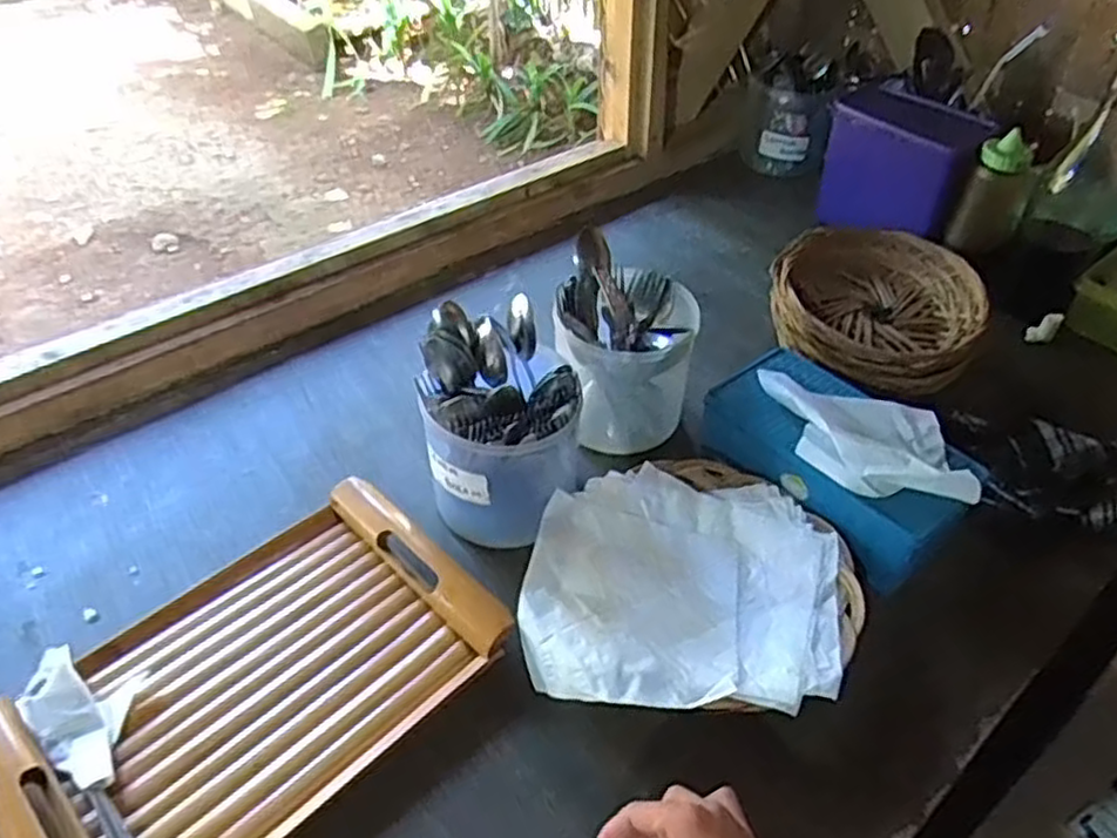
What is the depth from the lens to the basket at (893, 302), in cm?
89.4
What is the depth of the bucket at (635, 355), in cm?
83.8
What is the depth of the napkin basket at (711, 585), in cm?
69.1
